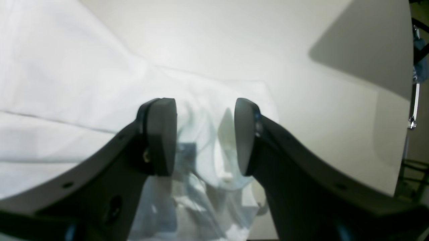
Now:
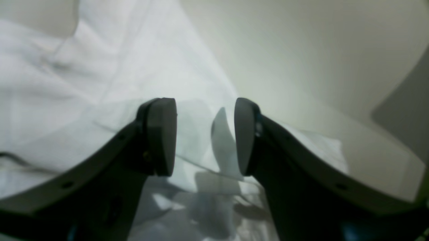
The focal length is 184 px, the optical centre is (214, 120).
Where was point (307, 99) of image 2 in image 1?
[231, 48]
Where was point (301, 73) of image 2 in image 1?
[217, 20]
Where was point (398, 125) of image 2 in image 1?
[355, 62]
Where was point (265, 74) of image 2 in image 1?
[172, 27]
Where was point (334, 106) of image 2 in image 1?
[268, 52]
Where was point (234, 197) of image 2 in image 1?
hidden
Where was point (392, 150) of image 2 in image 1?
[353, 91]
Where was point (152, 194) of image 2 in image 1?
hidden
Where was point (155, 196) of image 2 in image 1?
hidden
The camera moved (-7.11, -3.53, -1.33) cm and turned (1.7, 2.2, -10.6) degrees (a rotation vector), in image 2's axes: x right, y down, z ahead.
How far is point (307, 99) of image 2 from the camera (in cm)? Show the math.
Same point in image 1: (231, 48)
Lens distortion: small
Without the rotation = (231, 48) rotated by (-1.7, -2.2, 10.6) degrees = (236, 58)
Disparity in x = 236 - 307 = -71 px
Pixels from centre = 236 - 214 = 22 px
Depth = (focal length * move right - pixels from centre * move ahead) / disparity = (184 * (-7.11) - 22 * (-1.33)) / (-71) = (-1308.24 - (-29.26)) / (-71) = -1278.98 / (-71) = 18.0 cm
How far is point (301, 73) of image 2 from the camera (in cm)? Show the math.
Same point in image 1: (217, 20)
Lens distortion: small
Without the rotation = (217, 20) rotated by (-1.7, -2.2, 10.6) degrees = (228, 29)
Disparity in x = 228 - 301 = -73 px
Pixels from centre = 228 - 214 = 14 px
Depth = (focal length * move right - pixels from centre * move ahead) / disparity = (184 * (-7.11) - 14 * (-1.33)) / (-73) = (-1308.24 - (-18.62)) / (-73) = -1289.62 / (-73) = 17.7 cm
